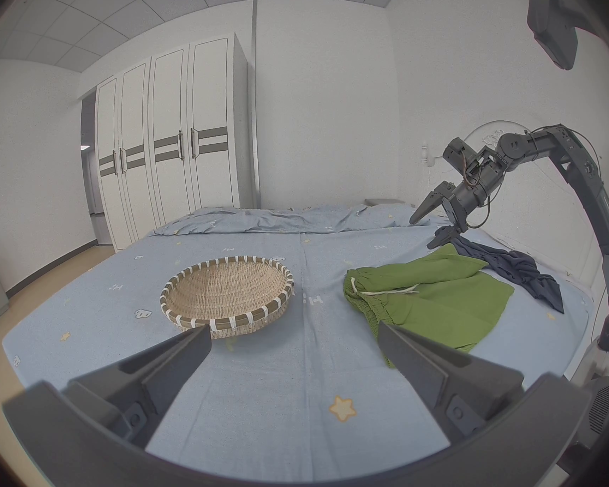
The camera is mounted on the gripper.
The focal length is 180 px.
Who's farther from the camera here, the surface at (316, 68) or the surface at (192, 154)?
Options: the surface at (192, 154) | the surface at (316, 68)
the surface at (316, 68)
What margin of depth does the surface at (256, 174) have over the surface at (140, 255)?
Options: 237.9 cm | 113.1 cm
113.1 cm
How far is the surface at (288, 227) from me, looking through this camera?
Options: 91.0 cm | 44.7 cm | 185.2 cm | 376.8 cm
91.0 cm
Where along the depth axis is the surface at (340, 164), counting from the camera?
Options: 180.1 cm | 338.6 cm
180.1 cm
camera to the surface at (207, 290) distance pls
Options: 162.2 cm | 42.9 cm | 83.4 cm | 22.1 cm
42.9 cm
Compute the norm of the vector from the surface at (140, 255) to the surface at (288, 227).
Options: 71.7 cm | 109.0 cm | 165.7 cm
71.7 cm
